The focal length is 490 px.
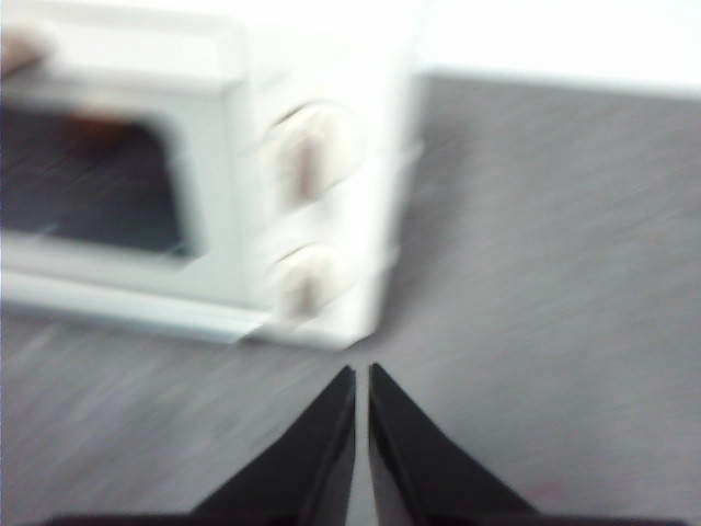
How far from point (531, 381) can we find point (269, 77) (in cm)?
23.8

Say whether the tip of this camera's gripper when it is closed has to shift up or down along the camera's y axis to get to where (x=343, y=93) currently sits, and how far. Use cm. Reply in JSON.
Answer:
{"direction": "up", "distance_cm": 9.4}

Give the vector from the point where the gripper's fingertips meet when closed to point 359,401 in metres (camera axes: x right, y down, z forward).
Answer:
(-0.001, 0.055, 0.176)

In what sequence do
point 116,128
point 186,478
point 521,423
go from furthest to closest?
point 521,423 → point 186,478 → point 116,128

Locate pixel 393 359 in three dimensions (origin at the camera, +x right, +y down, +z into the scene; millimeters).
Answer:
(23, 64, 322)

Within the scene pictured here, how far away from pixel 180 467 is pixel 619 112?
0.583 meters

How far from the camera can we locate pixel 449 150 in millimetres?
515

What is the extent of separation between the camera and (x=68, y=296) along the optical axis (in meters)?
0.304

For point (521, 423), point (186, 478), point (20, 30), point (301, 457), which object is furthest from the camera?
point (521, 423)

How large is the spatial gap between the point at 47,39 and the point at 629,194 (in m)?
0.462

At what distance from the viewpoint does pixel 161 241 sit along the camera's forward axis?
10.55 inches

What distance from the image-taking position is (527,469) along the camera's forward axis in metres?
0.271

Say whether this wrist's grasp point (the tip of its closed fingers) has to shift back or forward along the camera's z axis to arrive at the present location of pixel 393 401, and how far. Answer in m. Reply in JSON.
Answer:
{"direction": "back", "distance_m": 0.025}

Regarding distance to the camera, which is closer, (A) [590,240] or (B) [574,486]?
(B) [574,486]

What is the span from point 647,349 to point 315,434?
0.319m

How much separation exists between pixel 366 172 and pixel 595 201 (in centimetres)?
32.4

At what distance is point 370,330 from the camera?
0.339 meters

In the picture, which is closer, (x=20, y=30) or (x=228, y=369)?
(x=20, y=30)

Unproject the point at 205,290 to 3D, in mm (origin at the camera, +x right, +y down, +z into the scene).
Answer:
(-89, 17, 287)

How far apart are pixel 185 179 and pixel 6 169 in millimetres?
99

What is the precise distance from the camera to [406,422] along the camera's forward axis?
0.293 ft

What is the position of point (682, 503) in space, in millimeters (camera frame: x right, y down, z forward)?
(171, 128, 259)

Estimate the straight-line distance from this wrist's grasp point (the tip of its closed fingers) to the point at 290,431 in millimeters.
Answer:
38

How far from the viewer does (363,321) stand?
289 mm

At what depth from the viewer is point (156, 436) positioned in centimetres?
27.9

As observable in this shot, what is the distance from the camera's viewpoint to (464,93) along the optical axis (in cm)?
61.0

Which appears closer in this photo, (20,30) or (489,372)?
(20,30)
